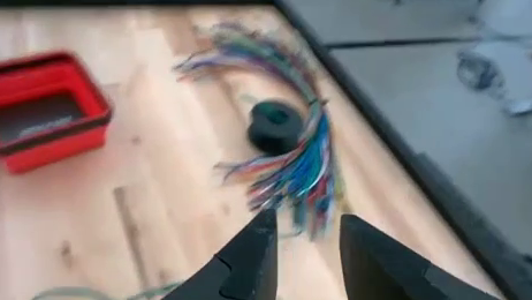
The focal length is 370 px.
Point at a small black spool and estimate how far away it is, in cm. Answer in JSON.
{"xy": [275, 128], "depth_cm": 44.4}
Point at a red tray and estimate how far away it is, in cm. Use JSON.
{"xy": [35, 105], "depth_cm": 40.5}
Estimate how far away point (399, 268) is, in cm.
7.1
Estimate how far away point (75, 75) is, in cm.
41.4
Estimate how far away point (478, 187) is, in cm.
171.9
